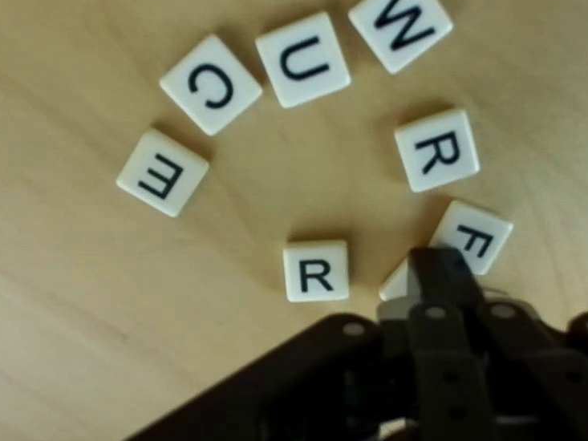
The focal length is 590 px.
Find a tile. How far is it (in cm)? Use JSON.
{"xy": [298, 50], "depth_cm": 14.2}
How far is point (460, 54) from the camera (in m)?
0.148
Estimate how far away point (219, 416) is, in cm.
9.5
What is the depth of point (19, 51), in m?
0.144
